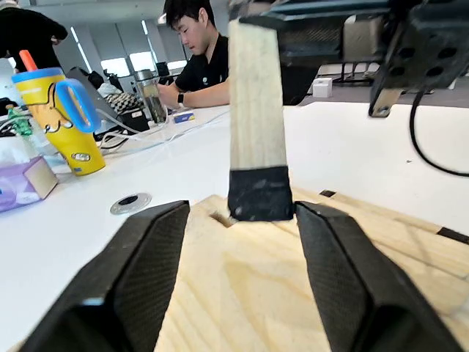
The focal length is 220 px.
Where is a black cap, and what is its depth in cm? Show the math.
Position in the image: (259, 192)
Edges: (228, 197), (291, 192)
Apparent size = √((291 - 228)² + (197 - 192)²) = 63 px
Actual size ≈ 3.1 cm
Distance = focal length · actual size / apparent size = 220 · 3.1 / 63 = 10.8 cm
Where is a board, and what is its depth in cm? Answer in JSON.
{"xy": [241, 293], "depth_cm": 15.2}
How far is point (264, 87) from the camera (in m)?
0.119
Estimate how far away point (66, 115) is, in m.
0.434
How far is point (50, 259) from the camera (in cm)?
25.8
